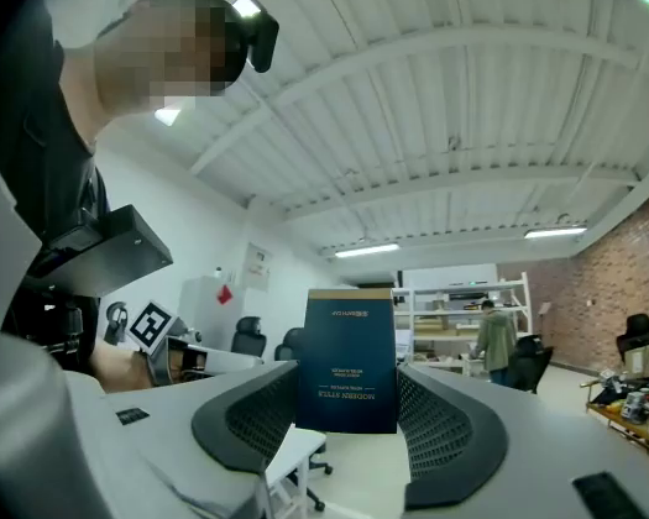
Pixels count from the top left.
* **measured depth of pixel (354, 265):** 5.67 m
* **measured depth of pixel (435, 265):** 4.60 m
* **measured depth of pixel (319, 160):** 2.63 m
* **measured depth of pixel (275, 211):** 3.86 m
* **measured depth of pixel (207, 208):** 2.71 m
* **measured depth of pixel (224, 210):** 3.01 m
* **pixel (481, 142) distance to camera:** 1.75 m
